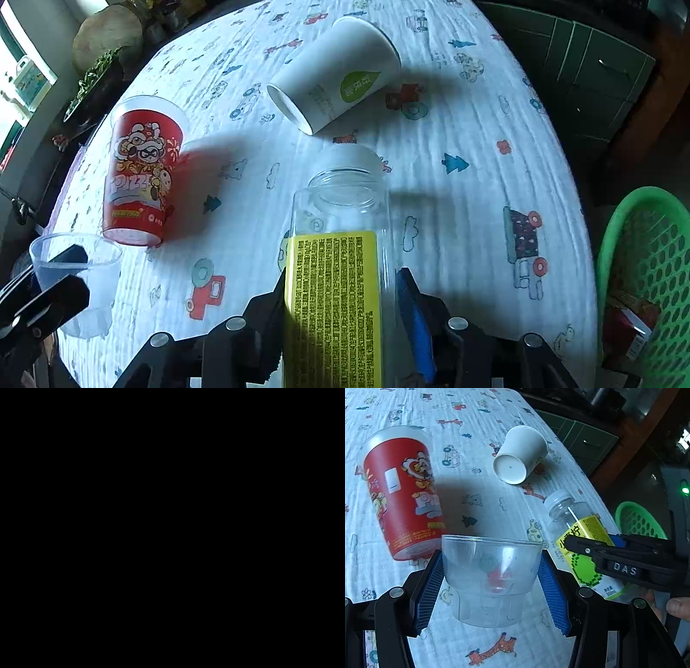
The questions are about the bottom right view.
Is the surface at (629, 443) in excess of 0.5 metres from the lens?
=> Yes.
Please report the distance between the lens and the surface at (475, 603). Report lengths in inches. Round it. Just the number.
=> 4
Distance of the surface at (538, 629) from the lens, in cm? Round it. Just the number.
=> 20
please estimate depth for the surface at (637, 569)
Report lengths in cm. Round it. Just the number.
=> 14
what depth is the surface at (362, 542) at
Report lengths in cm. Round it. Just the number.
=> 16
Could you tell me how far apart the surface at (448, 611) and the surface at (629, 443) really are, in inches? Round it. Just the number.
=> 49
